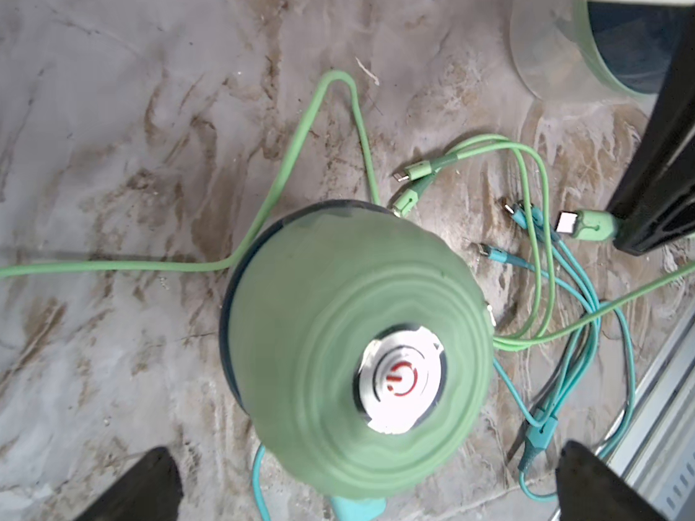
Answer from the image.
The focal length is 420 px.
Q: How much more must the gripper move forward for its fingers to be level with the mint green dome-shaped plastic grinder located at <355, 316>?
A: It's 1.0 inches.
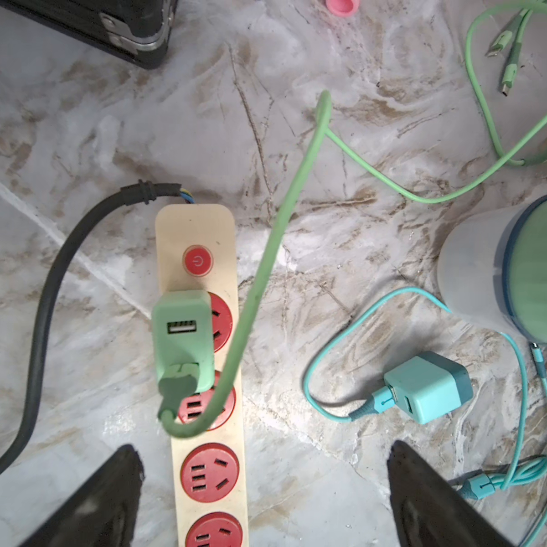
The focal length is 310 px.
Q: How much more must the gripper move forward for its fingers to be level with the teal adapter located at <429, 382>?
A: It's 4.1 inches.
